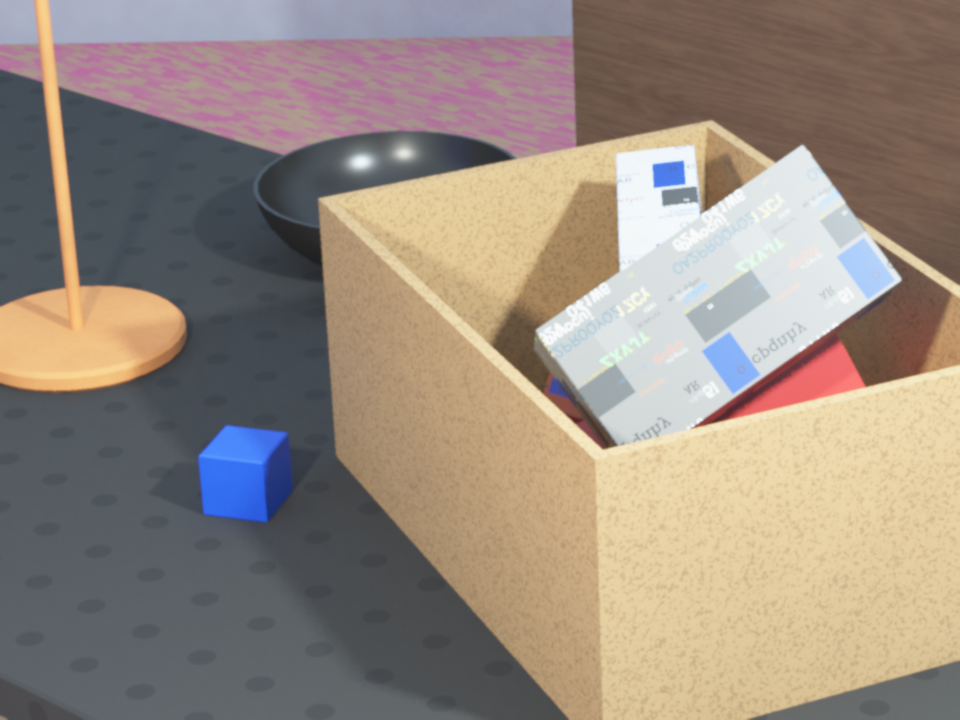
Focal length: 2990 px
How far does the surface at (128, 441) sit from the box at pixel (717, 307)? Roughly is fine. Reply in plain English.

The segment joining the box at pixel (717, 307) and the surface at (128, 441) has a length of 0.5 metres.

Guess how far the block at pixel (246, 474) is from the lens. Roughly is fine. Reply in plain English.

In this image, the depth of the block at pixel (246, 474) is roughly 1.7 metres.

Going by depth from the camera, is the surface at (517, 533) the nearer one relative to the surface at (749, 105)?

Yes.

